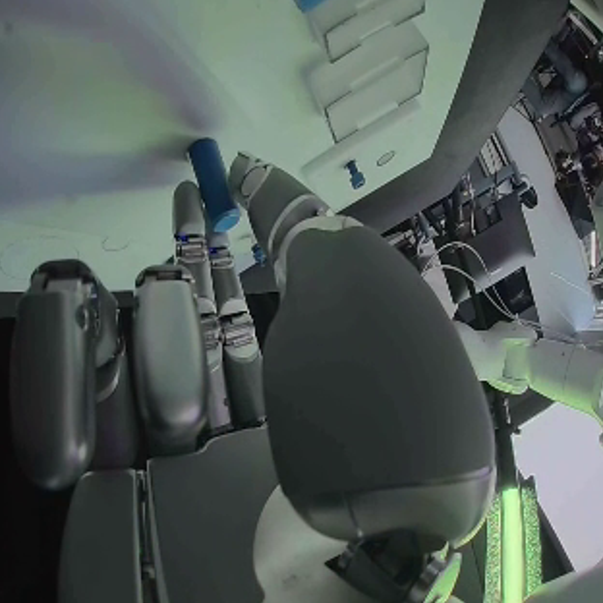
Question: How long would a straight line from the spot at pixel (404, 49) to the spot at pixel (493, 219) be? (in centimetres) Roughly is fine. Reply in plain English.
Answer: approx 166 cm

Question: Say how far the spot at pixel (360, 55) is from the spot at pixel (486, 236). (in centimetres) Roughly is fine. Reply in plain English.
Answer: About 165 cm.

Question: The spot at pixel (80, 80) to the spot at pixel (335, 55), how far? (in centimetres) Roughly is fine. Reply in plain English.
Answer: I get 11 cm.

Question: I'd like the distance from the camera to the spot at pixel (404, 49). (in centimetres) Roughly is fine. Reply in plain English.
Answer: 10 cm.

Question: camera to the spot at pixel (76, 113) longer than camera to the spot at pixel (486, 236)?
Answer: No.

